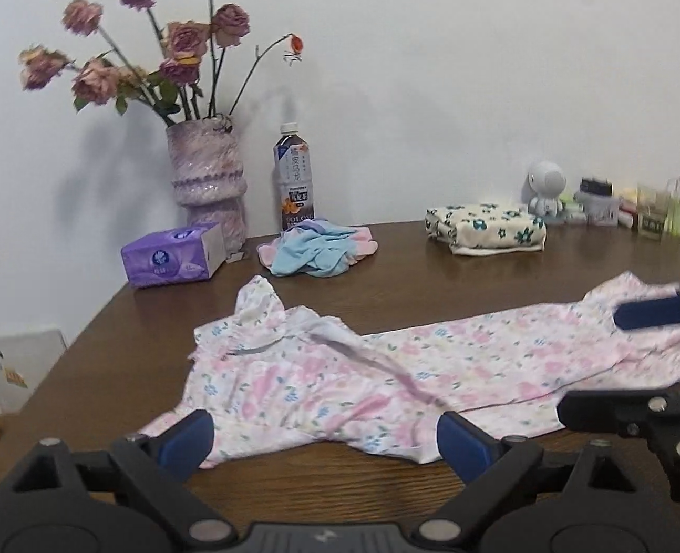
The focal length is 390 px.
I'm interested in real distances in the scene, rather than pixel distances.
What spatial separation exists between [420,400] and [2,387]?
126.4 centimetres

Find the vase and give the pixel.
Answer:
(208, 175)

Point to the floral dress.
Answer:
[379,375]

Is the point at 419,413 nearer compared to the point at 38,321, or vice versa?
the point at 419,413

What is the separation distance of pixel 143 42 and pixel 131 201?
1.136ft

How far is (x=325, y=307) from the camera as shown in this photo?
43.2cm

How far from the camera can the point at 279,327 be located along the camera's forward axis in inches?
14.40

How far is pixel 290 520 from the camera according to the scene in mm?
183

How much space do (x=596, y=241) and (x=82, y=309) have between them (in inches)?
44.53

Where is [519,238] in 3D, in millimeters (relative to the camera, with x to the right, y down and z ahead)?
(280, -65, 565)

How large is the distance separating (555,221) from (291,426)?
0.75 metres

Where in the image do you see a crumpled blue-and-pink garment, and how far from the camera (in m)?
(316, 254), 0.524 m

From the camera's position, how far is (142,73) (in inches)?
21.15

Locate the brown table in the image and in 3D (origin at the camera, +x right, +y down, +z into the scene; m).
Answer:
[511, 265], at (0.244, -0.021, 0.521)

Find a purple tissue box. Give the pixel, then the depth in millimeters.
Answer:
[174, 262], 526 millimeters

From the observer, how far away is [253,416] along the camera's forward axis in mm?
250

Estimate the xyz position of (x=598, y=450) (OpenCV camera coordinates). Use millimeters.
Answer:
(71, 44, 80)

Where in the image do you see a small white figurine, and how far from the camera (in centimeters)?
(546, 188), 73.7 centimeters

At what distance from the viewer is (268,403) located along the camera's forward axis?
257 mm

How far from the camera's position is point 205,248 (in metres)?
0.53

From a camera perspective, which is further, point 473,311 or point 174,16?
point 174,16

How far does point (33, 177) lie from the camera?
2.216 feet

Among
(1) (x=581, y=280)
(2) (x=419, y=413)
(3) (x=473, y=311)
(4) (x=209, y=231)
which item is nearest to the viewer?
(2) (x=419, y=413)
